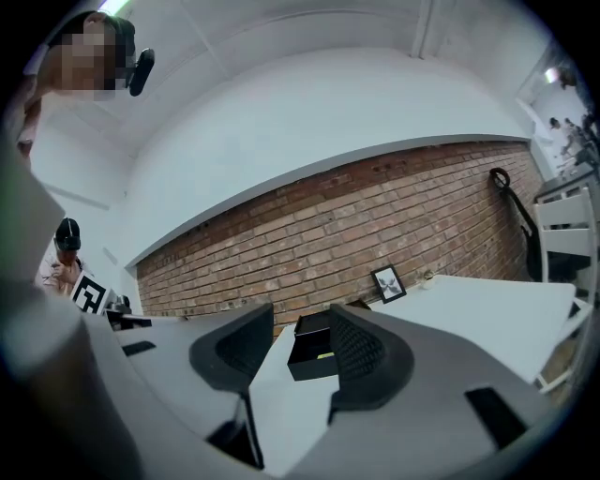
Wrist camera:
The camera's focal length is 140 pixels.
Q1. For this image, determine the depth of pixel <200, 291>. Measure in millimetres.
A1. It's 757 mm away.

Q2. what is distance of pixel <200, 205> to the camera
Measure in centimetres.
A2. About 68.1 cm.

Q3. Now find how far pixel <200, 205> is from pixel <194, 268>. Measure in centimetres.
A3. ~42.3 cm

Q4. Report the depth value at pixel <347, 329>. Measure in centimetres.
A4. I'd estimate 8.5 cm.

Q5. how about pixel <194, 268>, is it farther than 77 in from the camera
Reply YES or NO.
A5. NO

